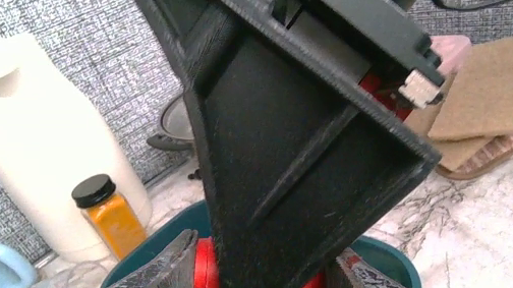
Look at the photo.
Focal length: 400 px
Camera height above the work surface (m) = 0.281
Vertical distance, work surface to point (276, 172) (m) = 0.223
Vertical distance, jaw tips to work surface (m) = 0.185
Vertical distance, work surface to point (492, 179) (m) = 0.000
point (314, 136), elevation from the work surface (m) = 0.230
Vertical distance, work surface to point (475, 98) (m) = 0.061
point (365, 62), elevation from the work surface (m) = 0.236
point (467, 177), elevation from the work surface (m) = 0.000
